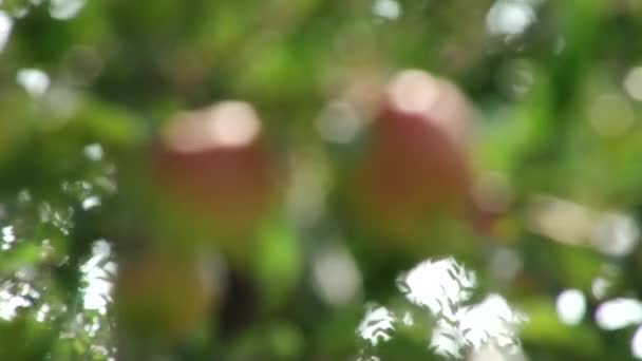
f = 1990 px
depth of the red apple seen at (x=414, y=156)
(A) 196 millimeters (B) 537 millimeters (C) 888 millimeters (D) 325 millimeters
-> (C)
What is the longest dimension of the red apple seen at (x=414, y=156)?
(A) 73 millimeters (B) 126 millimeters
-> (A)
